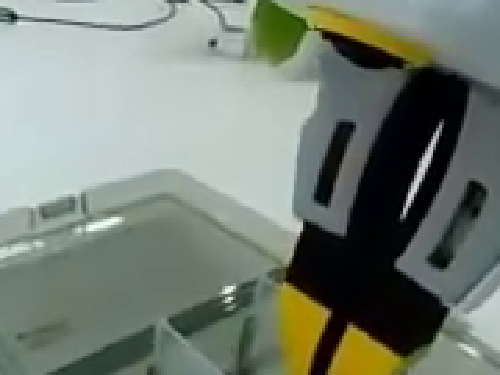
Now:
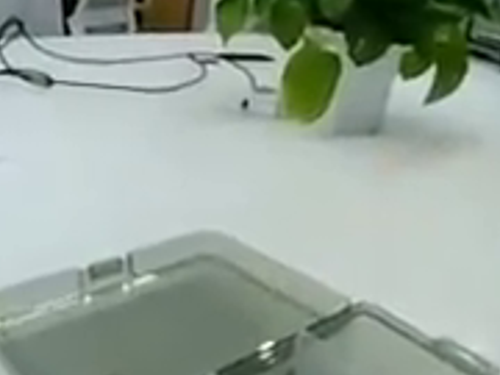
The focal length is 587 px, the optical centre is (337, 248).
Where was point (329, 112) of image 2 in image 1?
[299, 52]
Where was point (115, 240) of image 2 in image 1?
[70, 179]
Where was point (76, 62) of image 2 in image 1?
out of view
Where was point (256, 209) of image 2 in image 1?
[220, 150]
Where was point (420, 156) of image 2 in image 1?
hidden
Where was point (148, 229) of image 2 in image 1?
[106, 167]
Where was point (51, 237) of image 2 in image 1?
[5, 176]
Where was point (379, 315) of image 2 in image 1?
hidden
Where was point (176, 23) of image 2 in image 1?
out of view
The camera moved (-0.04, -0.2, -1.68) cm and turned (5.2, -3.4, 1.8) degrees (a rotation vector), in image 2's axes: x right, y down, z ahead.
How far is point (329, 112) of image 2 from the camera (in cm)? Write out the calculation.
In image 1: (299, 52)
Lens distortion: too large to triangulate
Depth by eye ≈ 69.3 cm
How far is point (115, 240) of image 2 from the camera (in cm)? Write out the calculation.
In image 1: (70, 179)
Lens distortion: too large to triangulate
Depth by eye ≈ 38.8 cm
